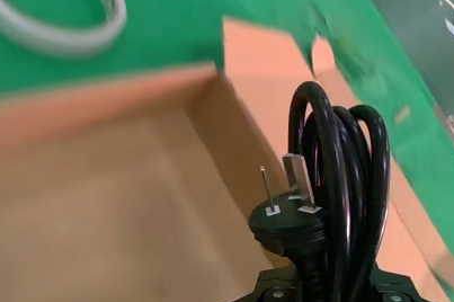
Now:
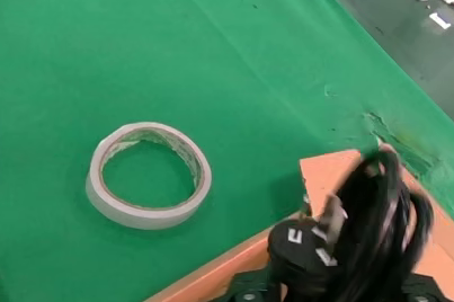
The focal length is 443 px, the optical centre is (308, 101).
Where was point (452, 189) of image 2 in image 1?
[381, 100]
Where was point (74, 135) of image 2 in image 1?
out of view
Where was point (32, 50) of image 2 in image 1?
out of view
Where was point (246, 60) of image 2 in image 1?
out of view
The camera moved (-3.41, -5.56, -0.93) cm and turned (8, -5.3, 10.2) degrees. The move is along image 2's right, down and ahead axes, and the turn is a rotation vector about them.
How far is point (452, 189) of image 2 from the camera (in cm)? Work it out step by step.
Match in image 1: (381, 100)
Lens distortion: small
With the camera's turn undone = (381, 100) rotated by (-8, 5.3, -10.2) degrees = (429, 145)
Parallax in y = 145 - 189 = -44 px
Pixels from centre = 145 - 101 = 44 px
Depth = (focal length · move down - pixels from centre · move ahead) / parallax = (443 · (-5.56) - 44 · (-0.93)) / (-44) = (-2463.08 - (-40.92)) / (-44) = -2422.16 / (-44) = 55.0 cm
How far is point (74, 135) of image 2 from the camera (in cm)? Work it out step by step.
Match in image 1: out of view, so can't triangulate
Depth by eye ≈ 34.1 cm
